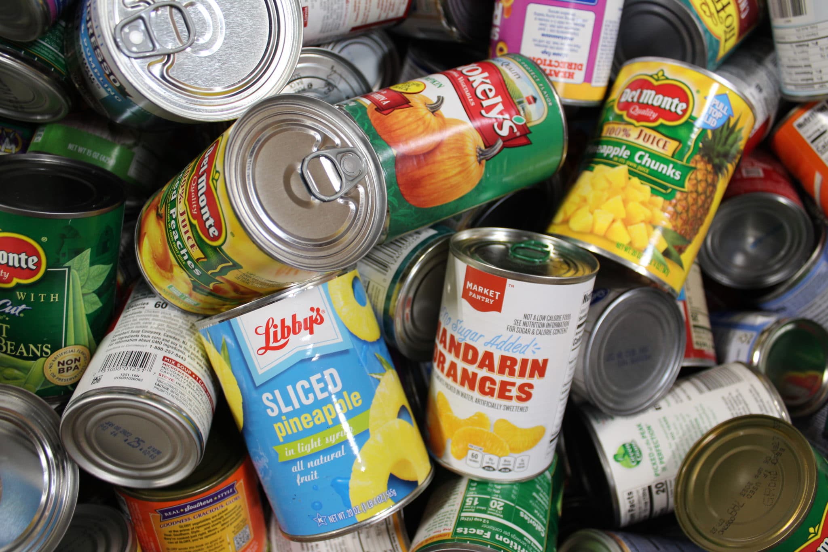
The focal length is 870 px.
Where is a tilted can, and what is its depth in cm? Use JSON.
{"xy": [320, 407], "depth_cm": 37.9}
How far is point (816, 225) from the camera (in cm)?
53.7
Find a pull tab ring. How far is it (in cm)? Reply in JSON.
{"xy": [343, 168], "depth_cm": 36.3}
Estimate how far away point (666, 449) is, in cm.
44.6
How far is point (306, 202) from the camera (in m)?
0.360
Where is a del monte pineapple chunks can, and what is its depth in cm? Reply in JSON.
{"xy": [657, 169], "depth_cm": 43.2}
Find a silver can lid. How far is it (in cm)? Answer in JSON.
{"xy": [305, 182], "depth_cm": 35.7}
